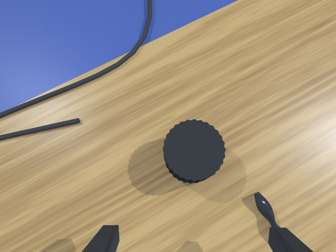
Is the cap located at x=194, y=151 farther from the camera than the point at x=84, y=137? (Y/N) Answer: N
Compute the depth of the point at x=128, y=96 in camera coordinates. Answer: 7.3 in
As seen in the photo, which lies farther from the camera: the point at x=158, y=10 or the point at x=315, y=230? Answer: the point at x=158, y=10
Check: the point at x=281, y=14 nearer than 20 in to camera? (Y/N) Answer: Y
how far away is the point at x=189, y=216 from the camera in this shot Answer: 6.2 in
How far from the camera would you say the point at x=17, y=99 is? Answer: 7.4 in
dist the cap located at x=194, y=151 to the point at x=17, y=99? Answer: 6.2 in
